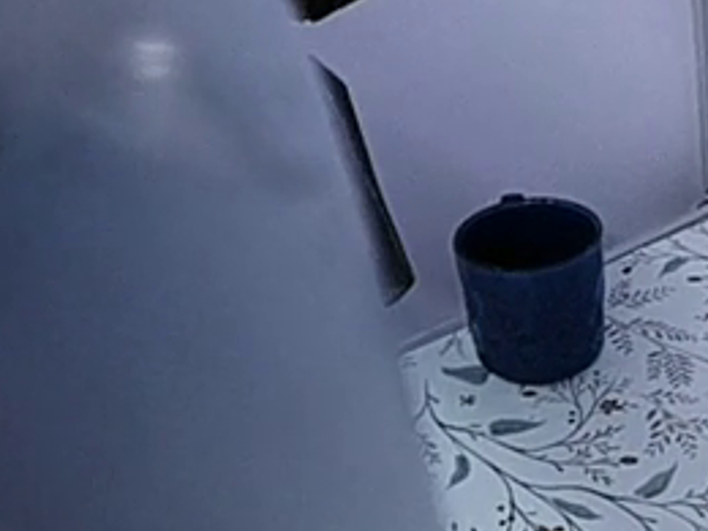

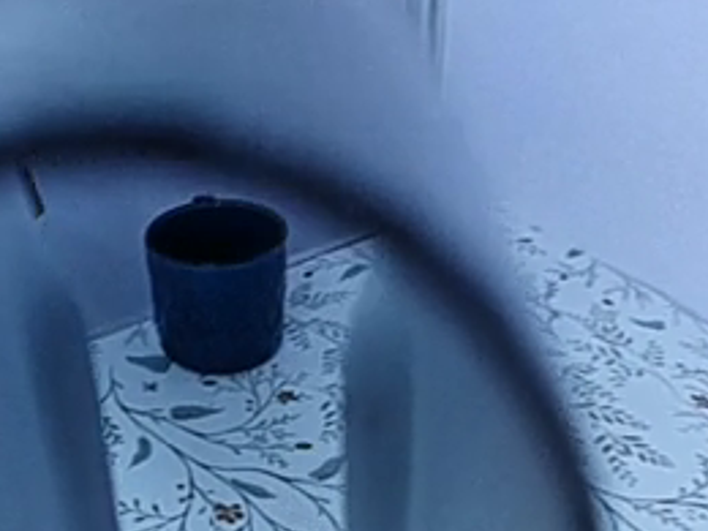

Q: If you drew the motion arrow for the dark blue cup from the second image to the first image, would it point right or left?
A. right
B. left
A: A. right
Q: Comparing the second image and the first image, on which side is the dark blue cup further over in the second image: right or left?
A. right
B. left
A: B. left
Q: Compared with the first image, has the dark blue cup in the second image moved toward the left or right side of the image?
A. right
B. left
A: B. left
